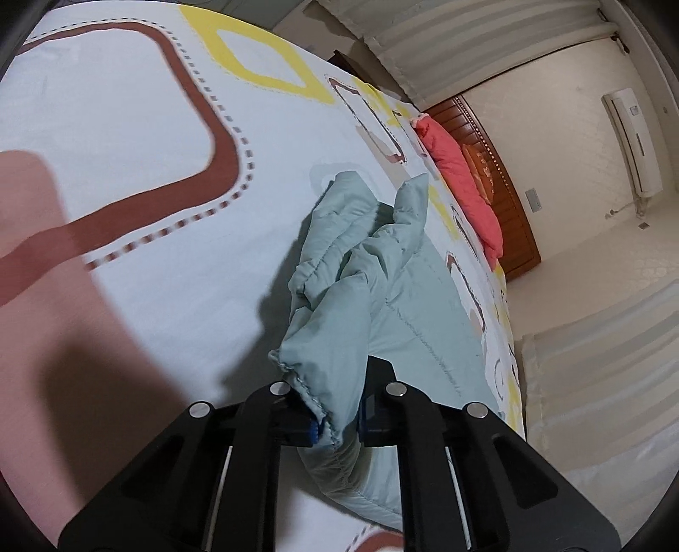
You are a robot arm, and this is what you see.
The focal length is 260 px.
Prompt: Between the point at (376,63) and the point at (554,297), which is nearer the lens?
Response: point at (554,297)

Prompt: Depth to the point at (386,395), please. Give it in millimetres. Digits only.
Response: 73

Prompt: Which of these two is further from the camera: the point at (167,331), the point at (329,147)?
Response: point at (329,147)

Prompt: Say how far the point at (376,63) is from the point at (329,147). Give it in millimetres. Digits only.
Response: 1774

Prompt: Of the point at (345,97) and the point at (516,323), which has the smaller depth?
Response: point at (345,97)

